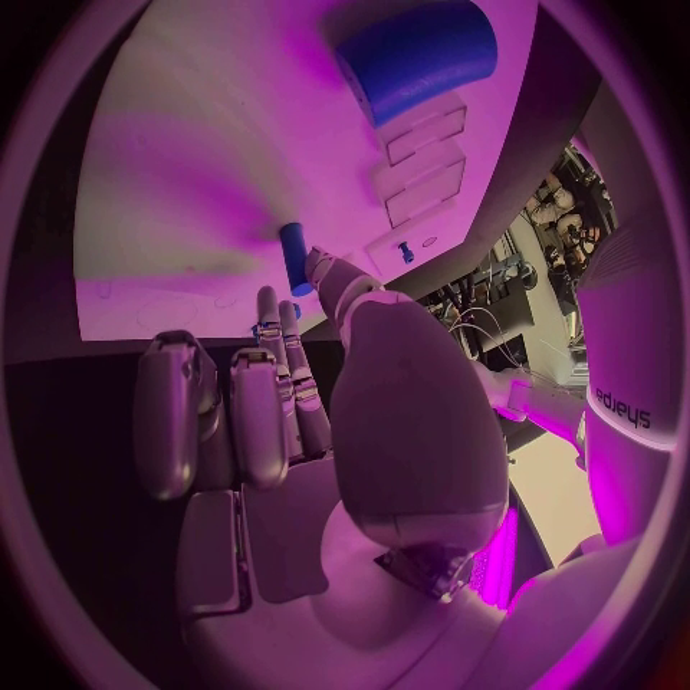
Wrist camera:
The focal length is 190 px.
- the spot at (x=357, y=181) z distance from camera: 11.9 centimetres
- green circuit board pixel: no green circuit board in this image
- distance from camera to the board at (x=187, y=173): 6.3 centimetres
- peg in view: yes
